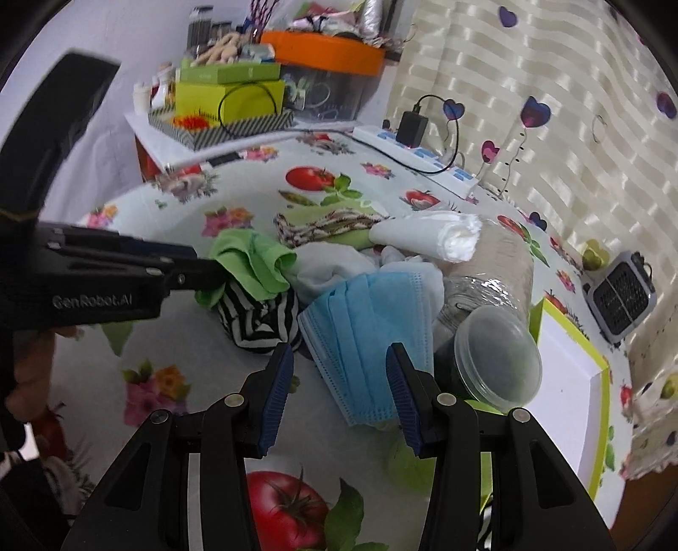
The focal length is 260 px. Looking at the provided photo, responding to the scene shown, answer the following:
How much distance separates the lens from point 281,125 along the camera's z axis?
17.64 inches

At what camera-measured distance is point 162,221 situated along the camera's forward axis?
22.8 cm

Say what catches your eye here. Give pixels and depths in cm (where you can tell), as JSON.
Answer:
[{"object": "black-and-white striped sock", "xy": [259, 318], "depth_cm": 15.8}, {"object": "clear lidded jar", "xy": [496, 360]}, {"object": "green-rimmed white box", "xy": [568, 377]}]

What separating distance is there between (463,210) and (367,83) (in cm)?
43.5

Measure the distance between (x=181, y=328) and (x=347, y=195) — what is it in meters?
0.24

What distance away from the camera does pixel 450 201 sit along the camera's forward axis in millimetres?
371

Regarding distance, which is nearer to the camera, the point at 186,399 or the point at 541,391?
the point at 186,399

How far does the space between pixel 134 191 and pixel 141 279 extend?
295 mm

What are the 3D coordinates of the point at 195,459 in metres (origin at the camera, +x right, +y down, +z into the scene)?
(-0.085, 0.105, 0.113)

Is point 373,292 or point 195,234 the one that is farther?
point 195,234

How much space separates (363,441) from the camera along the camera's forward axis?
14.1 cm

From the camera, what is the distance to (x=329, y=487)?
119 millimetres

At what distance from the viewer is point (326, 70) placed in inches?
15.57

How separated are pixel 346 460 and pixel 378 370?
0.06 m

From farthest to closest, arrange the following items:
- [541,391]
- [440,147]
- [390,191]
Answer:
[440,147], [390,191], [541,391]

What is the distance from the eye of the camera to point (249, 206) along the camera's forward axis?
265 mm

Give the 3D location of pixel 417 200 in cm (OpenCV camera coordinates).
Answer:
(11.2, -11.8, 34.3)

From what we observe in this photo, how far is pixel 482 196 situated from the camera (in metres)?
0.43
